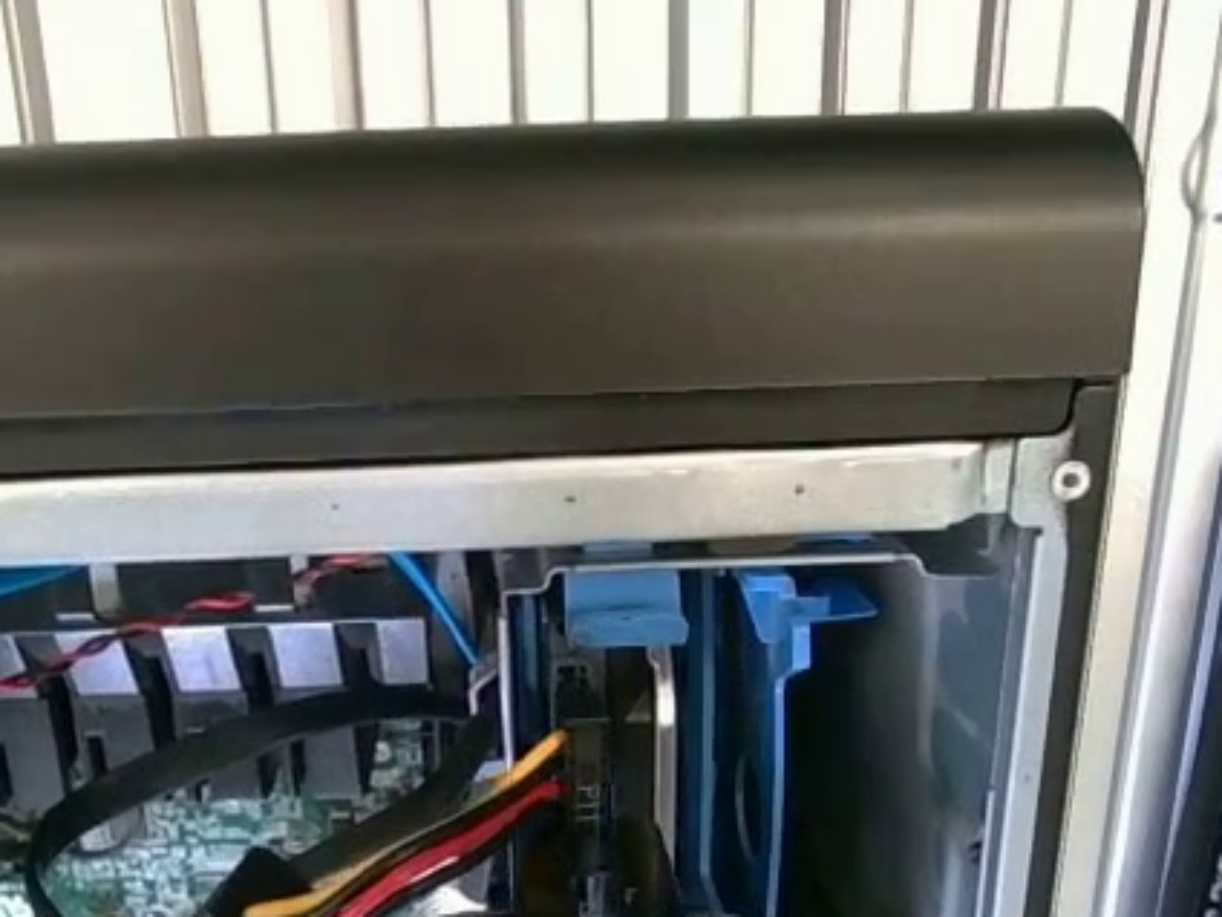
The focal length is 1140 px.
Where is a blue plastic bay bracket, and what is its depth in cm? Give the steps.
Location: (621, 609)
Edges: (566, 608), (678, 608)
Span in pixels = 678 - 566 = 112 px
Actual span ≈ 1.5 cm
Distance from the camera = focal length * actual span / span in pixels = 1140 * 1.5 / 112 = 15.3 cm
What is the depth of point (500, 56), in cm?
28.8
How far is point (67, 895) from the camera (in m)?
0.330
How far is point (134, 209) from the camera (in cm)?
13.0
